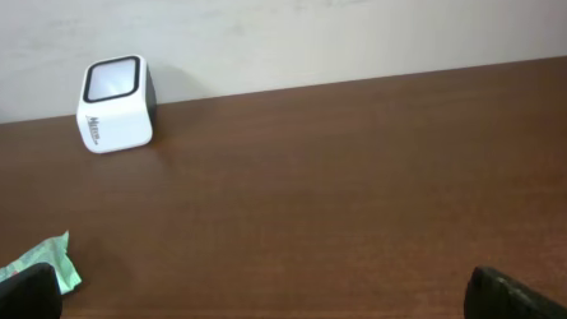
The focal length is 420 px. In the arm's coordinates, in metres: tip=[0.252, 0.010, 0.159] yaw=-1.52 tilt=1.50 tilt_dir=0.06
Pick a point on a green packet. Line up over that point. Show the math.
Green packet: at (50, 252)
Where the gripper would land: below the picture
Error right in the picture ≈ -0.194 m
Error up in the picture ≈ 0.179 m
Picture right, in the arm's axes = (cos(yaw), sin(yaw)) = (cos(-1.52), sin(-1.52)) = (0.051, -0.999)
Picture up, in the arm's axes = (-sin(yaw), cos(yaw)) = (0.999, 0.051)
Move = error right * picture right + error up * picture up = -0.194 * (0.051, -0.999) + 0.179 * (0.999, 0.051) = (0.169, 0.203) m
Target = tip + move = (0.252, 0.010) + (0.169, 0.203) = (0.421, 0.213) m
Length of the move = sqrt(0.169^2 + 0.203^2) = 0.264 m
Already lined up (within 0.02 m)? 0.264 >= 0.02, so no
